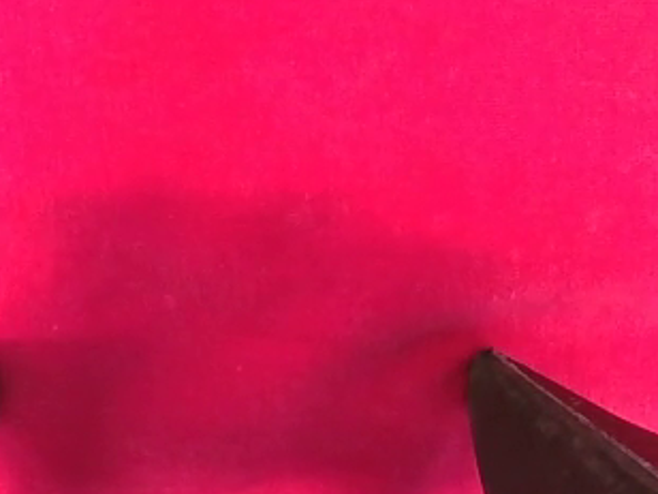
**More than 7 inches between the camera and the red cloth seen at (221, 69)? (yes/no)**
no

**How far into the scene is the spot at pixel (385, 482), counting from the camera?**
about 6 inches

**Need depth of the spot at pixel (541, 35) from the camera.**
about 5 inches

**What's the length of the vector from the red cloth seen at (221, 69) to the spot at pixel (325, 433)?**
about 3 inches

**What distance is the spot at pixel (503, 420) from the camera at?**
about 5 inches

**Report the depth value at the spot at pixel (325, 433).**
about 6 inches

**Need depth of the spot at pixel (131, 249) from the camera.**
about 5 inches

